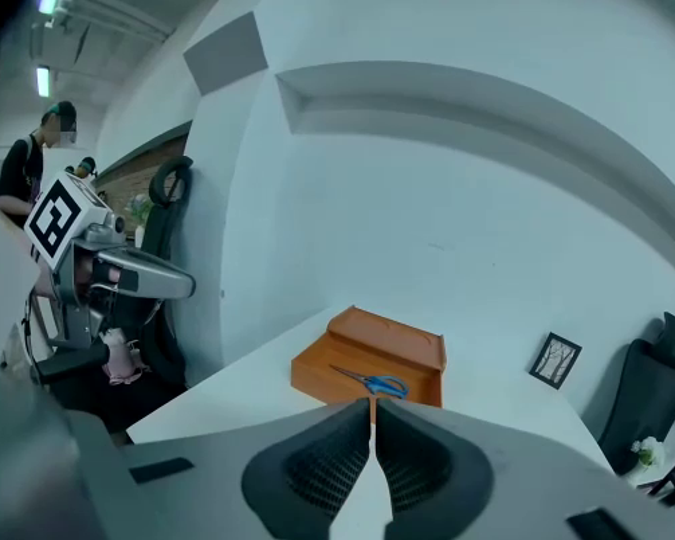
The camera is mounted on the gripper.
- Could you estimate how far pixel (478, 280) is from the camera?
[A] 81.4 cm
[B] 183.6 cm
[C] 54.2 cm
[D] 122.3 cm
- C
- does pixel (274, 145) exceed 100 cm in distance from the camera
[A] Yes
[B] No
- B
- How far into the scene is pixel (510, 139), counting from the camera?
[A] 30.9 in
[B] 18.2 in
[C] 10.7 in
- B
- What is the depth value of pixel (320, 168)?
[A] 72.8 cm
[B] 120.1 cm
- A
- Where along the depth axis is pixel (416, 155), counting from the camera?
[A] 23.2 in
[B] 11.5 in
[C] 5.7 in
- A
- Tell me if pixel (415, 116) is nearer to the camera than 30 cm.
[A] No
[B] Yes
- A
